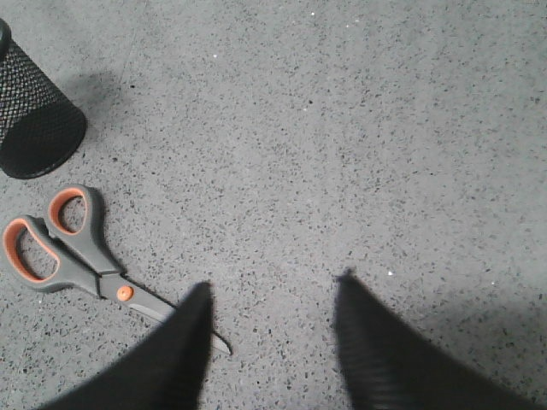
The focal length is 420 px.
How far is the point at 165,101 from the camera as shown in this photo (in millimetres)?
368

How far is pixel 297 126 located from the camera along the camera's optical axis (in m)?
0.322

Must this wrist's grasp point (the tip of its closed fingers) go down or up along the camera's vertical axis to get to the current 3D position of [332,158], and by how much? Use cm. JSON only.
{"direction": "up", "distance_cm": 5.9}

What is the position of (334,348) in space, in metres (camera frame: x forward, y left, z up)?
(0.235, -0.032, -0.085)

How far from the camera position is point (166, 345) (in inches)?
3.17

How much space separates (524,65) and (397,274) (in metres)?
0.187

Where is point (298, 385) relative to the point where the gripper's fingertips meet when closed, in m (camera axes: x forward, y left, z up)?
(0.112, -0.011, -0.071)

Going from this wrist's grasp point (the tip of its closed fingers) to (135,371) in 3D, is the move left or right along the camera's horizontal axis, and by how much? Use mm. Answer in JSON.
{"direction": "left", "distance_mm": 25}

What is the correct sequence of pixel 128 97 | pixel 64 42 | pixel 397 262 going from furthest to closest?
pixel 64 42 → pixel 128 97 → pixel 397 262

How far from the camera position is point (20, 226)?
31.9 cm

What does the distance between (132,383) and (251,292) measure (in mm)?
196

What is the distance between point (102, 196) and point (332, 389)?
0.724ft

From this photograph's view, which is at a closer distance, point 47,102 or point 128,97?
point 47,102

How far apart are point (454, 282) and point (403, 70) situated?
17.2 cm

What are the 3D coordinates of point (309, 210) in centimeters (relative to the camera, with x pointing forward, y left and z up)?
(28.3, -2.2, -1.0)

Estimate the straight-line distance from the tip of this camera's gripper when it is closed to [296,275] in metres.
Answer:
0.146

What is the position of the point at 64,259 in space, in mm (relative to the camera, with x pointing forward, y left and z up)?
(291, 146, -44)

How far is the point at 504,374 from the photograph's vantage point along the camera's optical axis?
0.212 meters

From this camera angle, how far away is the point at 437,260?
0.247 meters

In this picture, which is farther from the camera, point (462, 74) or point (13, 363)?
point (462, 74)

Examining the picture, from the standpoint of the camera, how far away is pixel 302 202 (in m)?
0.287

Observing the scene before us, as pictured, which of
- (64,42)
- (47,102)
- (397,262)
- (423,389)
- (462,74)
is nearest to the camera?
(423,389)

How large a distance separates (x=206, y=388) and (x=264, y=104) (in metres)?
0.271

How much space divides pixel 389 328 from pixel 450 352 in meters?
0.163

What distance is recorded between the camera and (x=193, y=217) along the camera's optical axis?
300 mm

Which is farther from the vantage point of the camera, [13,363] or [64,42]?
[64,42]

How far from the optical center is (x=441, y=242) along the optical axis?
25.2cm
